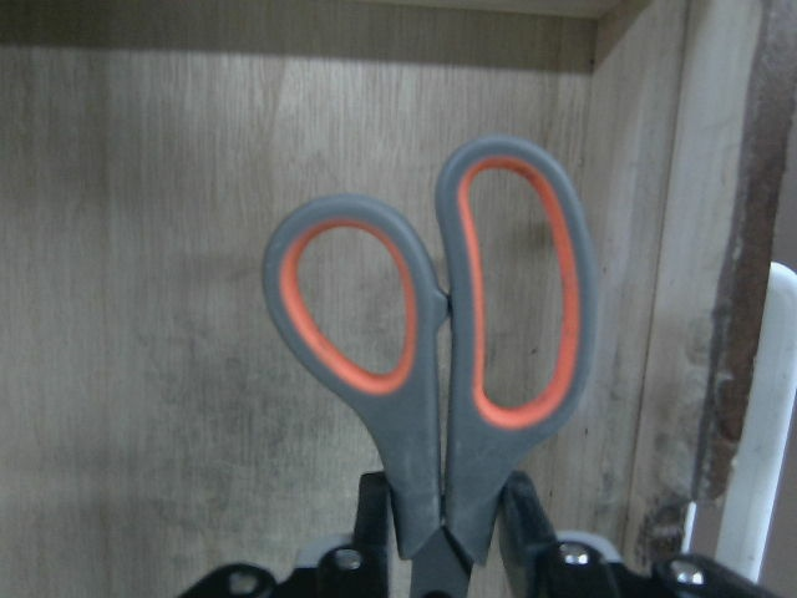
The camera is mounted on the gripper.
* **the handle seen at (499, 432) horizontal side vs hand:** right
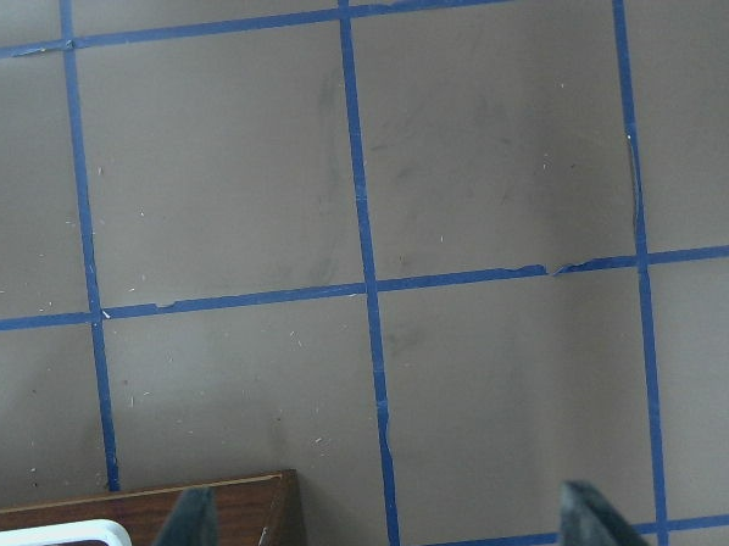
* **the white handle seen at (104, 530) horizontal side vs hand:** left
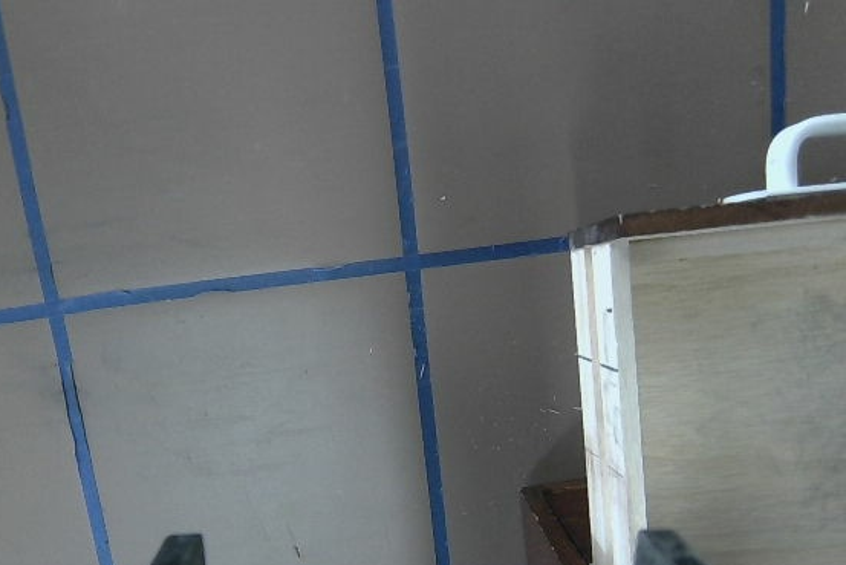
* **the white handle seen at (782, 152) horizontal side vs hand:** right
